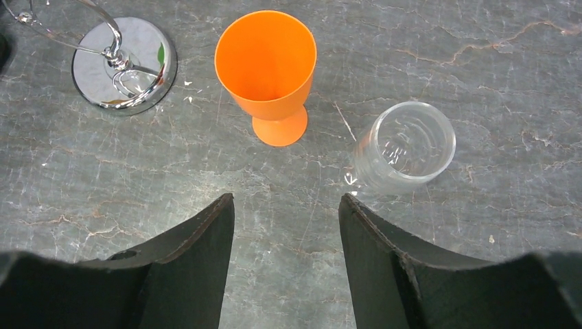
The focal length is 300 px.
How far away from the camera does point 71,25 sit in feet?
1.46

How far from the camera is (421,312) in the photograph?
61mm

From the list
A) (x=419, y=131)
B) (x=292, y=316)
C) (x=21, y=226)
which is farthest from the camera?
(x=21, y=226)

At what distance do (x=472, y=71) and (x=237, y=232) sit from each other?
386 millimetres

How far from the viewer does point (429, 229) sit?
1.214ft

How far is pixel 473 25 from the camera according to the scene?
417mm

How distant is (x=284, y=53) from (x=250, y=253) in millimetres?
241

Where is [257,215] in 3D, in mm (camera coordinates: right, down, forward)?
(-42, 65, 382)

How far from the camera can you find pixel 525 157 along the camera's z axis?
1.249ft

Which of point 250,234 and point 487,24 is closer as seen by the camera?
point 250,234

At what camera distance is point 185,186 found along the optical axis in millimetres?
393

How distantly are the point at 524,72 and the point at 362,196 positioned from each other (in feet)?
0.93

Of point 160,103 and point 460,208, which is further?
point 160,103

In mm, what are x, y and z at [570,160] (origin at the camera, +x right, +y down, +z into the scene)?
(361, -6, 378)

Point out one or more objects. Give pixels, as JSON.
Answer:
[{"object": "clear glass", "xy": [405, 145]}, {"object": "upright orange glass", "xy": [266, 65]}]

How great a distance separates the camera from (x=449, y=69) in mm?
407

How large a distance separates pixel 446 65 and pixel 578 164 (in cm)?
20.8

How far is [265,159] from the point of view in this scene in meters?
0.40
